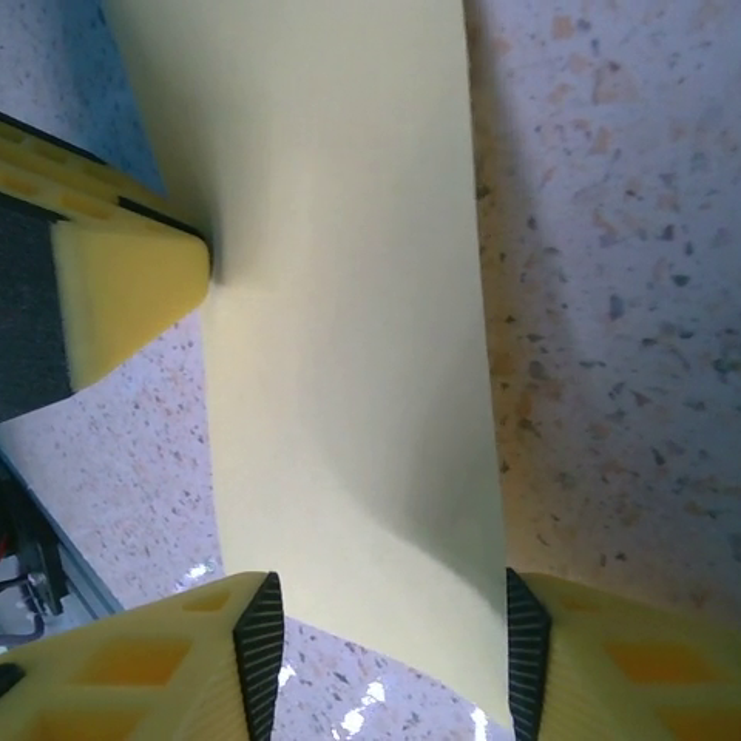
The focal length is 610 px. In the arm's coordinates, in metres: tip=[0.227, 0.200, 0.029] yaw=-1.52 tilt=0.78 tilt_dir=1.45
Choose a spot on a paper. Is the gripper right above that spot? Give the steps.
Paper: pixel (309, 119)
Going straight down, the gripper lands at: (476, 541)
Gap right in the picture ≈ -0.041 m
Gap up in the picture ≈ 0.072 m
Picture right, in the arm's axes = (cos(yaw), sin(yaw)) = (cos(-1.52), sin(-1.52)) = (0.051, -0.999)
Picture up, in the arm's axes = (-sin(yaw), cos(yaw)) = (0.999, 0.051)
Move = gap right × picture right + gap up × picture up = -0.041 × (0.051, -0.999) + 0.072 × (0.999, 0.051) = (0.070, 0.045) m
Goal = tip + move = (0.227, 0.200) + (0.070, 0.045) = (0.297, 0.245) m
Length of the move = √(0.070² + 0.045²) = 0.083 m
Lined up (within 0.02 m)? 0.083 ≥ 0.02, so no
